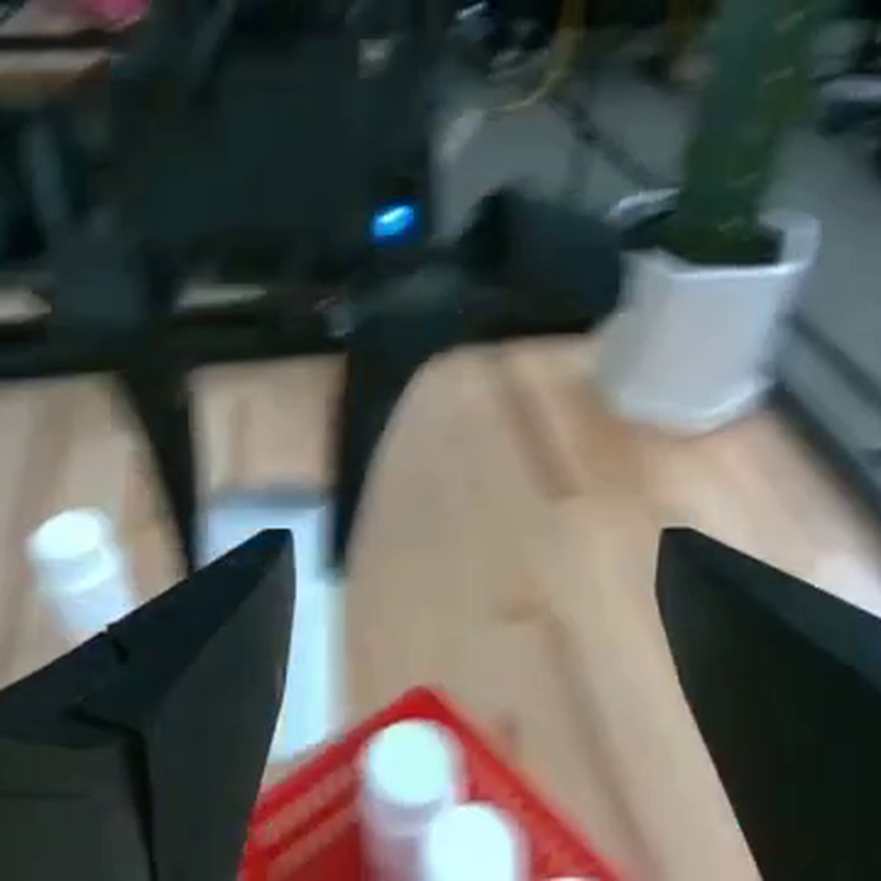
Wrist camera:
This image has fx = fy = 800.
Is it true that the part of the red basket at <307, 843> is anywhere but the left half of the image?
No.
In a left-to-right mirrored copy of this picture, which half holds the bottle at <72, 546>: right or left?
Right.
